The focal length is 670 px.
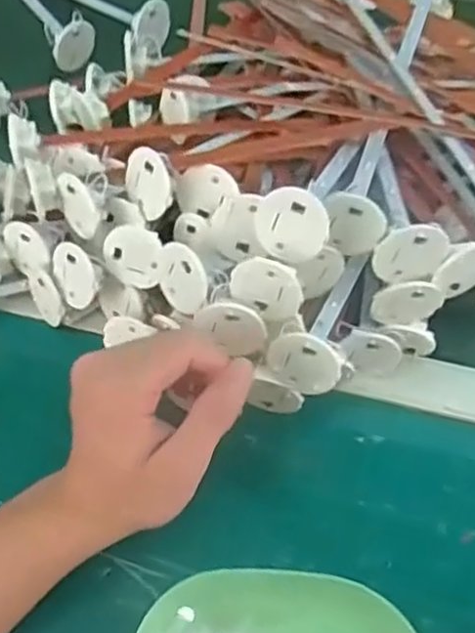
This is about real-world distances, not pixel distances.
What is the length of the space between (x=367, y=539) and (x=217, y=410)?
0.128 m

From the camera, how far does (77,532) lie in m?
0.310

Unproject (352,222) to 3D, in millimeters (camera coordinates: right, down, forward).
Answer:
(60, -48, 400)

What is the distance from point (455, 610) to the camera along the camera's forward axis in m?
0.348

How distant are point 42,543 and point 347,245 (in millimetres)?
236

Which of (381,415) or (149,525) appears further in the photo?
(381,415)

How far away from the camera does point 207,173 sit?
0.412 meters

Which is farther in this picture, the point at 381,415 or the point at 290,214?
the point at 381,415

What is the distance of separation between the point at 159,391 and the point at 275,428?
0.124 meters

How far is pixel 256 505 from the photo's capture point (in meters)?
0.380

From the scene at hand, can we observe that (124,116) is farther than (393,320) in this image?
Yes

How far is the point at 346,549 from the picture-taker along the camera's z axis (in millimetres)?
367

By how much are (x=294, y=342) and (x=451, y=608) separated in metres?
0.162

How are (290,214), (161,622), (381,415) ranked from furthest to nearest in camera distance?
(381,415) > (290,214) > (161,622)

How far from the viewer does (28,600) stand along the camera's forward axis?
1.009ft

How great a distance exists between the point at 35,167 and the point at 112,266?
7.8cm

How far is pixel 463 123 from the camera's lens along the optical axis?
0.529 meters

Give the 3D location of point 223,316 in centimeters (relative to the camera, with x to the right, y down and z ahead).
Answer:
(-0.8, 0.2, 36.2)

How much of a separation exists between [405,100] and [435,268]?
5.47 inches

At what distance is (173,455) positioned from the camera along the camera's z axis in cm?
30.5

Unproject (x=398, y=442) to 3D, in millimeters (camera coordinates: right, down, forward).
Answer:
(94, 76, 406)

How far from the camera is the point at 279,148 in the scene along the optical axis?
466mm

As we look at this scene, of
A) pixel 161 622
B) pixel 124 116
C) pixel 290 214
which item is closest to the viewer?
pixel 161 622
